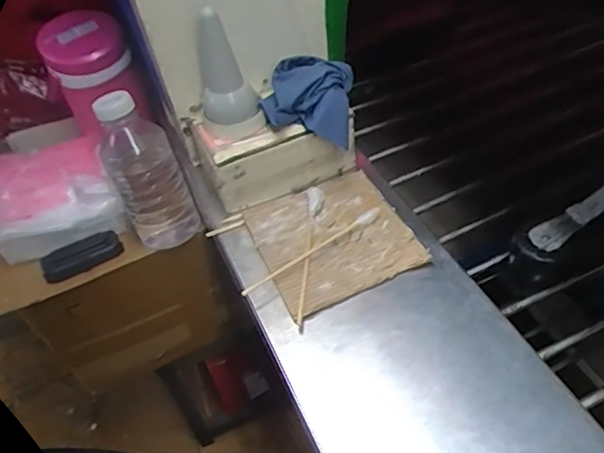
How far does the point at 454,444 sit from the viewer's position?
490 millimetres

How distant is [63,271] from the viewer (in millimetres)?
781

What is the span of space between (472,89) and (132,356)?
0.765 meters

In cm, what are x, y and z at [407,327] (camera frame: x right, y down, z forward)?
(11.5, 10.9, 58.2)

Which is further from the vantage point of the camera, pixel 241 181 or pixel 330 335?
pixel 241 181

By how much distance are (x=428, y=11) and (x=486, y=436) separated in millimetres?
668

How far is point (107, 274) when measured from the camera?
2.592 feet

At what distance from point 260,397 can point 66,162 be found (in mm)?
746

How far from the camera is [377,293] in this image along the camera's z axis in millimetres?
615

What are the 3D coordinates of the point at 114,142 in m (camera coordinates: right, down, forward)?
(-0.235, -0.105, 0.691)

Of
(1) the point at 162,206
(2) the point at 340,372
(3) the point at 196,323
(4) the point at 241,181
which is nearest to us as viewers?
(2) the point at 340,372

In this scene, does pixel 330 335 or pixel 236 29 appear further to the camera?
pixel 236 29

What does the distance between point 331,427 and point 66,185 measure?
539mm

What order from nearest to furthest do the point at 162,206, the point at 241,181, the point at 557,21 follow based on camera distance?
the point at 241,181
the point at 162,206
the point at 557,21

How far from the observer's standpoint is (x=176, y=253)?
0.821 metres

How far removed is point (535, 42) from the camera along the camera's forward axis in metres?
1.019

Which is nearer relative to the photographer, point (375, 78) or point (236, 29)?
point (236, 29)

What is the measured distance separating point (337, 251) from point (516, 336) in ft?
0.731

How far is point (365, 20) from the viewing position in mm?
829

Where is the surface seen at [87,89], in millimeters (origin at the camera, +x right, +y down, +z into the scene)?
(-319, -204, 823)

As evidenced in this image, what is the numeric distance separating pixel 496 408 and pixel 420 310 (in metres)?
0.129

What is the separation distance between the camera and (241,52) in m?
0.804

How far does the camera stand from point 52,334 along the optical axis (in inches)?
32.96
